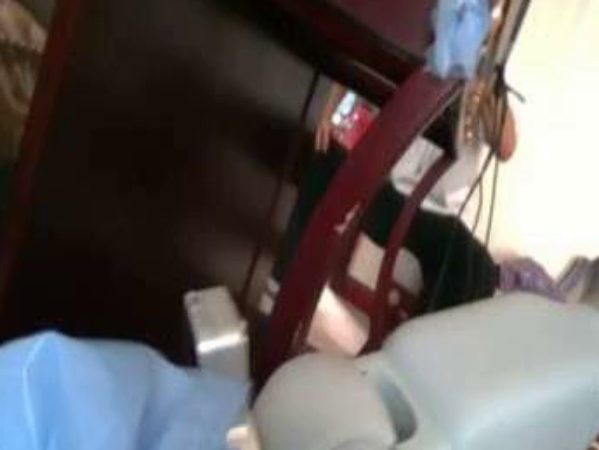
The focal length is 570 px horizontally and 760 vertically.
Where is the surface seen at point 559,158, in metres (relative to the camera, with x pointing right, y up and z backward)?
(1.278, 0.241, -2.725)

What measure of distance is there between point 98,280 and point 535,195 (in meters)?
2.401

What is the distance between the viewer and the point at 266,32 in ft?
3.884

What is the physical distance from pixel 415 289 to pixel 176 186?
3.497 ft

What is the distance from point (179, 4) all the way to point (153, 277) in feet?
1.261

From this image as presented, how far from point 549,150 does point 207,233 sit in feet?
6.840

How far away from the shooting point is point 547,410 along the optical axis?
0.389 meters

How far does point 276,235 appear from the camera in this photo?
5.761 feet

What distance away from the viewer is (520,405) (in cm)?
37.7

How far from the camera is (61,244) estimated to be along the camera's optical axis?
30.37 inches

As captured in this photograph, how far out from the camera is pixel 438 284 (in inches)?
70.16

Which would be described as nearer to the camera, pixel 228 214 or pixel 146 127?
pixel 146 127

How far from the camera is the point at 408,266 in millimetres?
1885

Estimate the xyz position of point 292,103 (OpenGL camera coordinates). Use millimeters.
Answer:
(-14, 233, -1499)

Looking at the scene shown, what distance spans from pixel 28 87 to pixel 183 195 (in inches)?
12.29

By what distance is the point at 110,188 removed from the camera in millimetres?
836

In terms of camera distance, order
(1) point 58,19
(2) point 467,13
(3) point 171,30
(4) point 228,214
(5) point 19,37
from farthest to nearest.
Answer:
(4) point 228,214 → (5) point 19,37 → (3) point 171,30 → (1) point 58,19 → (2) point 467,13

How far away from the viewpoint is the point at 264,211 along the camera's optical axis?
1.566m

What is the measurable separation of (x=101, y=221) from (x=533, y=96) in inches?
95.23

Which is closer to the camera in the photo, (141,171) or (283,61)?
(141,171)

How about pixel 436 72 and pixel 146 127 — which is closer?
pixel 436 72

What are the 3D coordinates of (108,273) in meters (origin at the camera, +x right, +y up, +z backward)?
(-0.297, -0.059, -0.904)

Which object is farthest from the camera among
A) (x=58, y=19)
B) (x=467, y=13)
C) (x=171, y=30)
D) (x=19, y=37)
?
(x=19, y=37)
